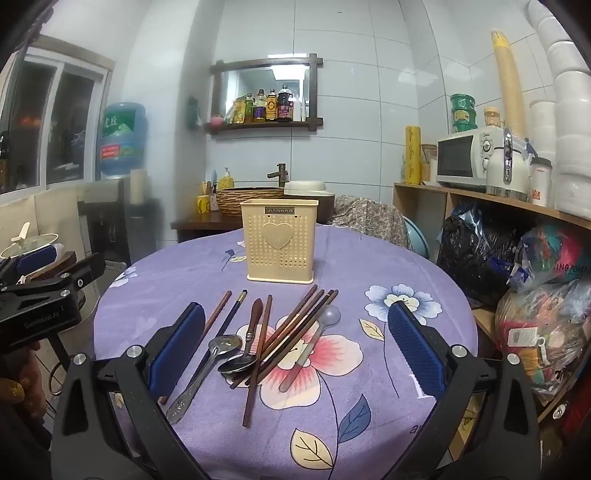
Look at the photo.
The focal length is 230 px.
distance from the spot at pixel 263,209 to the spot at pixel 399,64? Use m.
1.644 metres.
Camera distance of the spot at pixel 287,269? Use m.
0.432 metres.
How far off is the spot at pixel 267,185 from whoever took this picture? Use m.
1.443 metres.
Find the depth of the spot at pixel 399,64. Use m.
1.162 metres.
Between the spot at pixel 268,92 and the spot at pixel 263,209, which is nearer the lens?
The spot at pixel 263,209.
